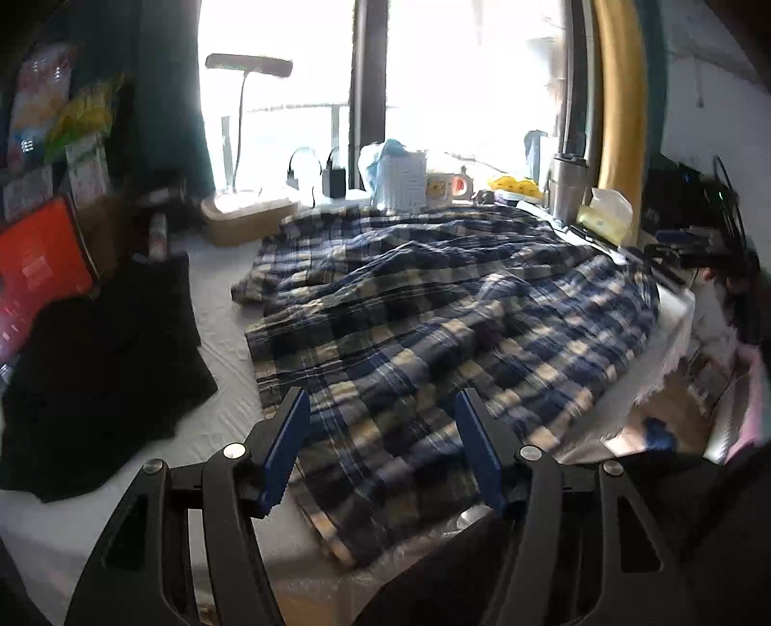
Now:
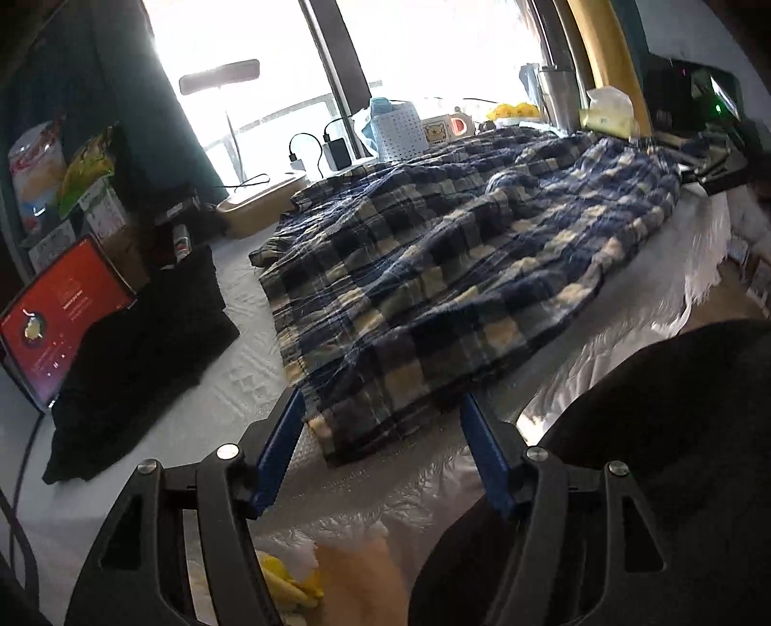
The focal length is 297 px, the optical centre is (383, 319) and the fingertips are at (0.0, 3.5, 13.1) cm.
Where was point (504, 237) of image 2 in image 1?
[492, 356]
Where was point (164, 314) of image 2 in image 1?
[134, 328]
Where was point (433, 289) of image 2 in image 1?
[424, 405]
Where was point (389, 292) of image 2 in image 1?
[386, 405]
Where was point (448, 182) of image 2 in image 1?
[448, 270]
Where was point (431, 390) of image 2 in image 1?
[420, 516]
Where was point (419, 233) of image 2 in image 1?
[412, 326]
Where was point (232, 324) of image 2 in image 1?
[209, 373]
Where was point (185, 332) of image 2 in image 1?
[157, 363]
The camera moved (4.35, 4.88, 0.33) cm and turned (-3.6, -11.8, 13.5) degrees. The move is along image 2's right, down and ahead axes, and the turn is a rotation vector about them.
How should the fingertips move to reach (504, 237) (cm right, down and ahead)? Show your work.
Same point in image 1: (492, 356)
Lens distortion: small
Without the rotation = (492, 356) rotated by (3.6, 11.8, -13.5) degrees = (571, 303)
Shift in x = 571 - 504 = 67 px
Pixels from centre = 571 - 383 = 188 px
Depth = (focal length * move right - pixels from centre * move ahead) / shift = (297 * 4.35 - 188 * 0.33) / 67 = (1291.95 - 62.04) / 67 = 1229.91 / 67 = 18.4 cm
Right of the camera ~ 8.2 cm
Down from the camera ~ -5.5 cm
From the fingertips = (right, down, depth) - fingertips = (8.2, -5.5, 18.4) - (0.0, 3.5, 13.1) = (8.2, -9.0, 5.3) cm
If I closed now, would that point be between the fingertips? no
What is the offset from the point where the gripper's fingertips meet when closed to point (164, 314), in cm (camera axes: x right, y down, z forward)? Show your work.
Same point in image 1: (134, 328)
Lens distortion: too large to triangulate
Depth ~ 23.5 cm
Right of the camera ~ -21.7 cm
Down from the camera ~ -0.5 cm
From the fingertips = (right, down, depth) - fingertips = (-21.7, -0.5, 23.5) - (0.0, 3.5, 13.1) = (-21.7, -4.0, 10.4) cm
If I closed now, would that point be between the fingertips? no
